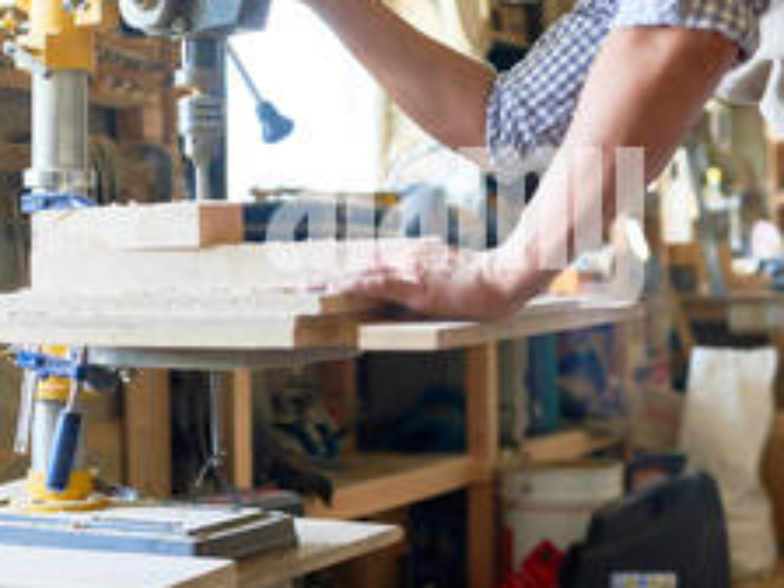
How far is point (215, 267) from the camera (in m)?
1.205
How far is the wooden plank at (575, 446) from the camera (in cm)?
372.1
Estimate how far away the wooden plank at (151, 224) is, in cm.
121.4
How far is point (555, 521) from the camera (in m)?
3.422
